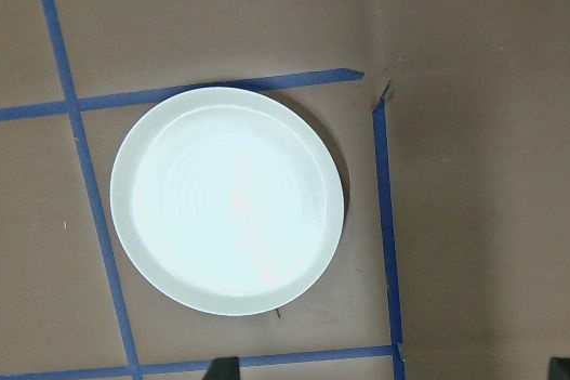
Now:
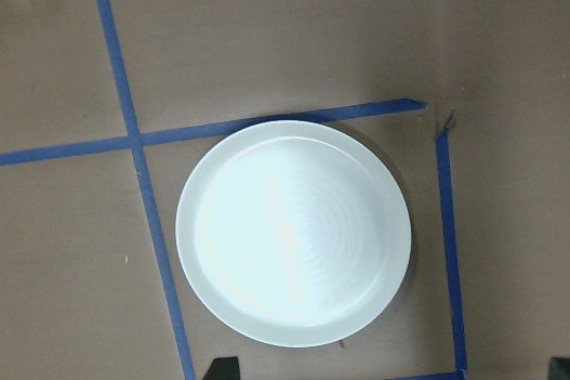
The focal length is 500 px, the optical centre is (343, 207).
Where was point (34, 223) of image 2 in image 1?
out of view
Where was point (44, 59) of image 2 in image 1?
out of view
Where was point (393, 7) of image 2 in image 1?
out of view
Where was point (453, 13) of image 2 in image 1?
out of view
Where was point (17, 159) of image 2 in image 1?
out of view
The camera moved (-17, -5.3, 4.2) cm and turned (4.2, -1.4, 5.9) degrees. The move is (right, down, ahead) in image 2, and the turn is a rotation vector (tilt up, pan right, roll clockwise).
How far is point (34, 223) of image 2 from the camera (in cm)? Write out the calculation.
Match in image 1: out of view, so can't triangulate
Estimated depth ≈ 36.2 cm
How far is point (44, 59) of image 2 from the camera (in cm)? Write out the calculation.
Match in image 1: out of view, so can't triangulate
Estimated depth ≈ 33.9 cm
